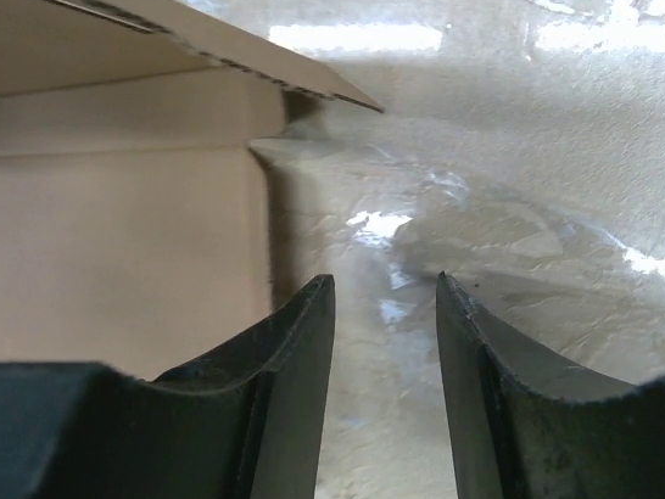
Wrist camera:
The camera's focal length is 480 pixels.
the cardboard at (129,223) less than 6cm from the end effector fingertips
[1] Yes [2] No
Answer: 2
